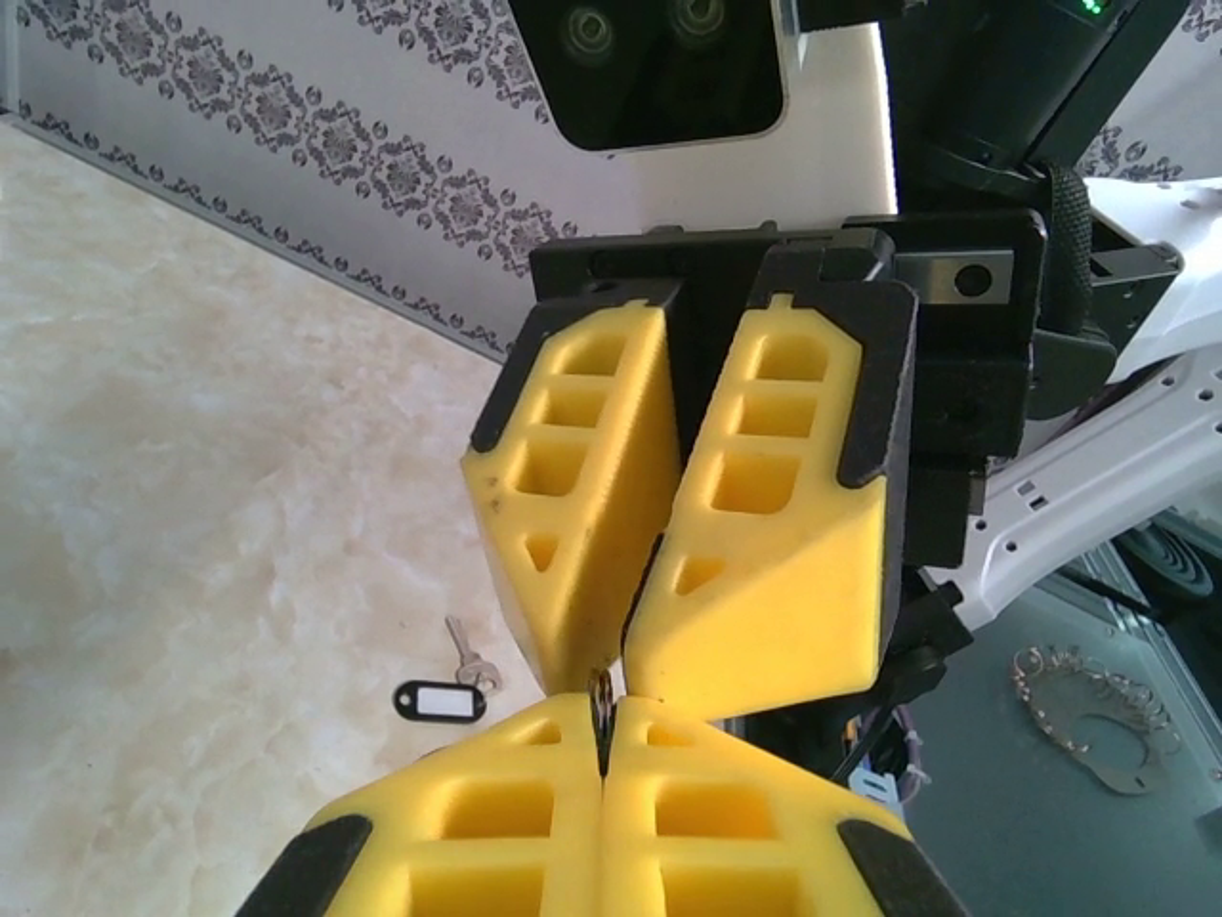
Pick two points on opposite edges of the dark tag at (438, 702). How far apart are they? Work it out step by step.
True size ≈ 4.8 cm
Endpoints: (394, 702), (485, 702)
Size in pixels = 485 - 394 = 91 px
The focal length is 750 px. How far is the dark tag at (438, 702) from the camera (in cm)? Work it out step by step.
Distance = focal length · true size / size in pixels = 750 · 4.8 / 91 = 39.6 cm
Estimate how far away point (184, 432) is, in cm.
44.6
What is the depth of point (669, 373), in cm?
12.9
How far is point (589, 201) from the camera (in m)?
0.643
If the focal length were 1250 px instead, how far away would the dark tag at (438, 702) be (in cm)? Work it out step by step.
Distance = focal length · true size / size in pixels = 1250 · 4.8 / 91 = 65.9 cm
